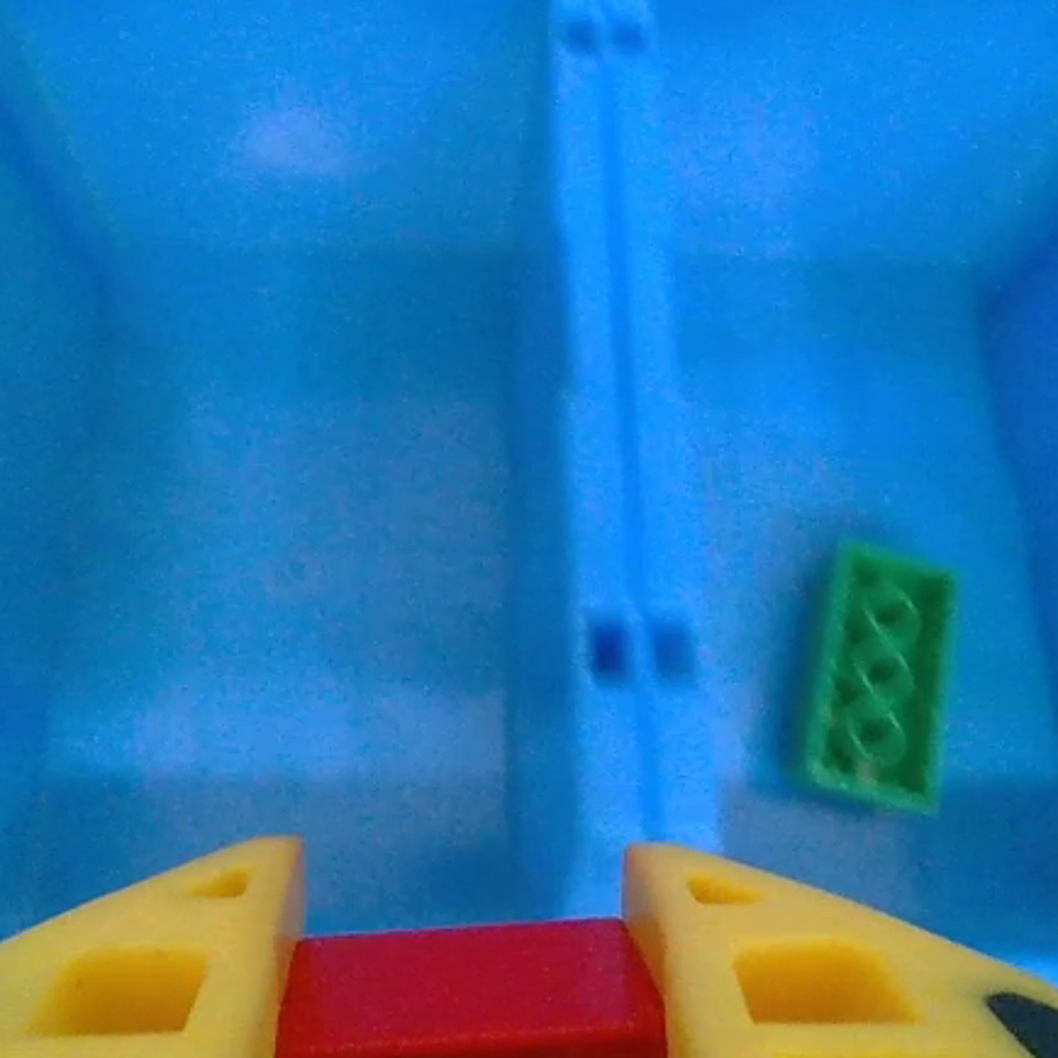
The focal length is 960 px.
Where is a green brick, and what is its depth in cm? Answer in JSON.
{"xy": [876, 676], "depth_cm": 25.0}
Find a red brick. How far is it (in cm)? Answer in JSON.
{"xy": [466, 1027], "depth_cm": 7.5}
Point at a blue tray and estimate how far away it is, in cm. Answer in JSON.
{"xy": [600, 323], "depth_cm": 17.9}
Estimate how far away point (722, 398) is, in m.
0.295
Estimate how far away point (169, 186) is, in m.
0.275
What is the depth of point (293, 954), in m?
0.086
